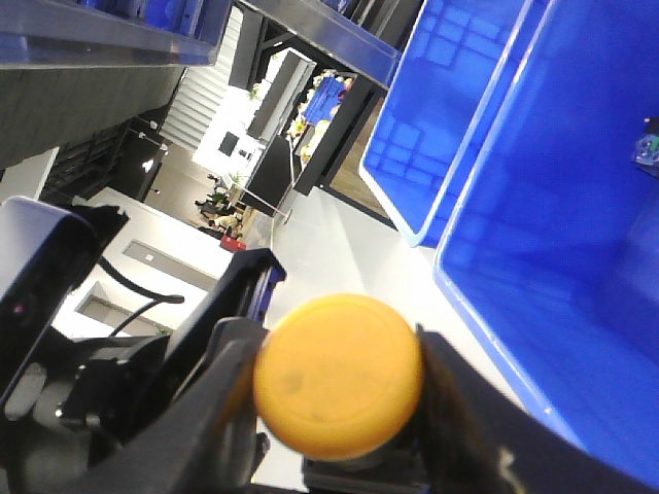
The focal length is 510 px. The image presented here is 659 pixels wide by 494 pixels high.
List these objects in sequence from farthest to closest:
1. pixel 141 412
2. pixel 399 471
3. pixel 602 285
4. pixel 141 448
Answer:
pixel 602 285 > pixel 141 412 > pixel 399 471 > pixel 141 448

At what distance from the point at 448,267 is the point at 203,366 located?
0.32 metres

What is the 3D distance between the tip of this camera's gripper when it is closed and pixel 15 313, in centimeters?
10.2

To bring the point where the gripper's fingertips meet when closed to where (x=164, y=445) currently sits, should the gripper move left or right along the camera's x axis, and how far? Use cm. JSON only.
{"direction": "left", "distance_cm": 2.6}

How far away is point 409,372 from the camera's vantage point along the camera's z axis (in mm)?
95

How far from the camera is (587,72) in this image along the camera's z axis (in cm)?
42.0

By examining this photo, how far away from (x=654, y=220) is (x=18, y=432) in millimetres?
480

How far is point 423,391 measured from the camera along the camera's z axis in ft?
0.28

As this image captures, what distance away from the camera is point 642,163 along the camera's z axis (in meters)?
0.40

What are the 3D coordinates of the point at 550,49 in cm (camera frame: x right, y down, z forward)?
(18.0, -14.9, 41.1)

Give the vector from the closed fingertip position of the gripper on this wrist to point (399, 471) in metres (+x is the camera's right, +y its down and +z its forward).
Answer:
(0.015, 0.025, 0.007)

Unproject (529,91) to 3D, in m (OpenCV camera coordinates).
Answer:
(0.167, -0.119, 0.420)

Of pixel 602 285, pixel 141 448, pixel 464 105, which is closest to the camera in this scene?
pixel 141 448

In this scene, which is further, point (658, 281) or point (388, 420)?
point (658, 281)

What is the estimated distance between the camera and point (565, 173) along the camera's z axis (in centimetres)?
44.5

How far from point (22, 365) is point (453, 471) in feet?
0.48

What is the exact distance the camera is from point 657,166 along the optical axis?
1.269 ft

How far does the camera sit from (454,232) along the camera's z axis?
45.3cm

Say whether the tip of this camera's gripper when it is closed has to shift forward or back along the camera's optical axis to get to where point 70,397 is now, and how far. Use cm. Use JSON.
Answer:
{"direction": "forward", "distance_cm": 4.5}

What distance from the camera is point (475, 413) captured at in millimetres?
78

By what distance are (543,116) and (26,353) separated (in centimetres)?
40.8

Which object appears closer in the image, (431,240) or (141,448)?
(141,448)

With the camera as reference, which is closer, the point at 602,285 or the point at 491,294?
the point at 491,294

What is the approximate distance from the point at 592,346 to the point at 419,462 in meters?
0.36

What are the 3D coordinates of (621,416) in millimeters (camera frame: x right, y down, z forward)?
(171, 105, 297)

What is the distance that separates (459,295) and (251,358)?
324mm

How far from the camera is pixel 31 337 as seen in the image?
16.1cm
